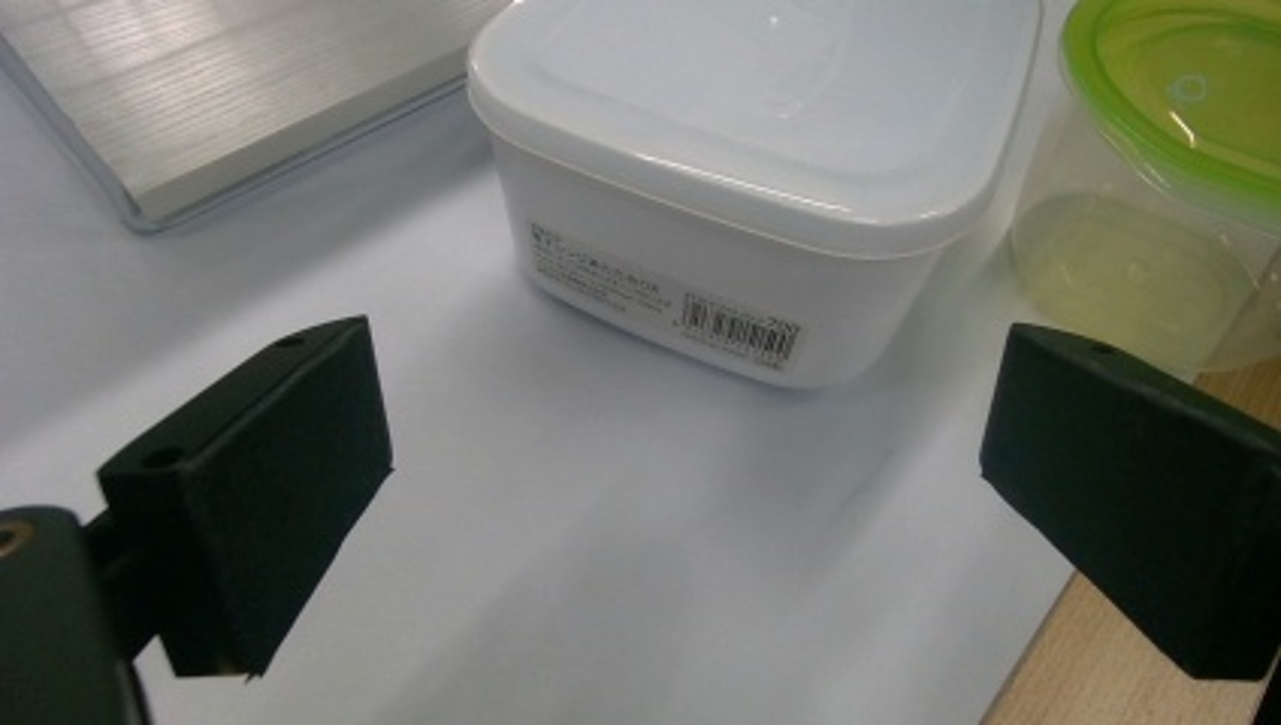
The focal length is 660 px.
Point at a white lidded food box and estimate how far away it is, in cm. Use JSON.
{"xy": [756, 137], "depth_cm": 12.6}
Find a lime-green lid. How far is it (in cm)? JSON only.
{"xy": [1164, 104], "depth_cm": 14.7}
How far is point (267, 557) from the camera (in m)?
0.070
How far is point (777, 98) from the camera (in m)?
0.134
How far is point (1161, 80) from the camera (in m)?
0.154
